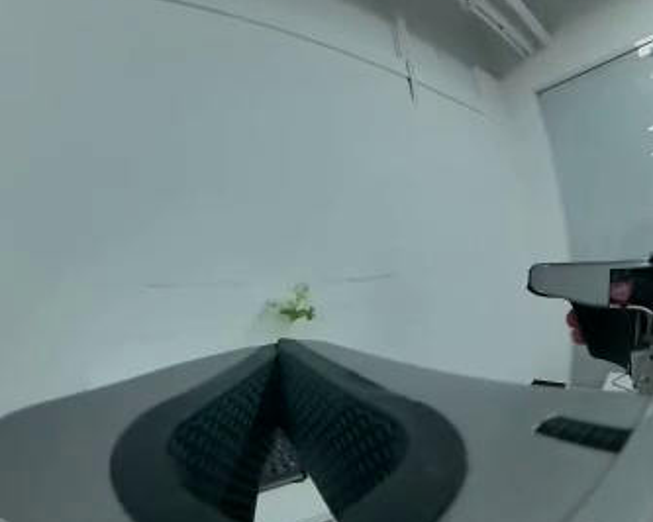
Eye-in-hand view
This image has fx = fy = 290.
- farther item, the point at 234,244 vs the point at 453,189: The point at 453,189.
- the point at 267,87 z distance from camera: 1.1 m.
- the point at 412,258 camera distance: 1.5 m.
